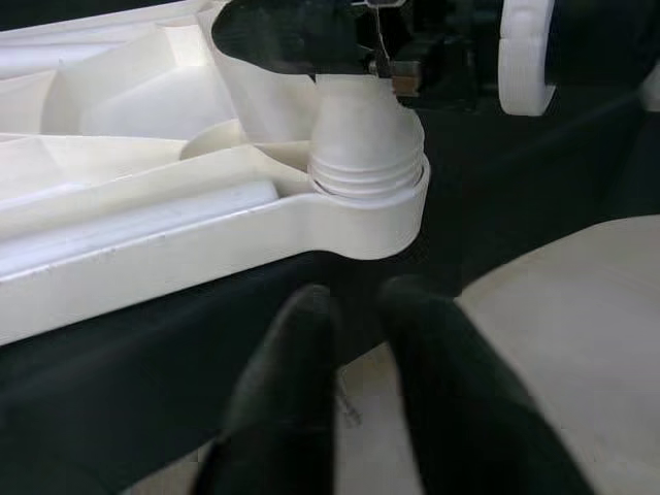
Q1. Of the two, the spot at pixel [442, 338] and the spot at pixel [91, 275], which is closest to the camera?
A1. spot at pixel [442, 338]

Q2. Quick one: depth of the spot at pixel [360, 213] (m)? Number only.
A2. 0.169

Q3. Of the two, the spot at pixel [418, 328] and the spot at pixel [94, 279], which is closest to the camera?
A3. spot at pixel [418, 328]

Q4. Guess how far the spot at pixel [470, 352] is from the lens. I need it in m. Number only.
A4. 0.067

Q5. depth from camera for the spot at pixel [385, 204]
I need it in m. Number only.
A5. 0.168

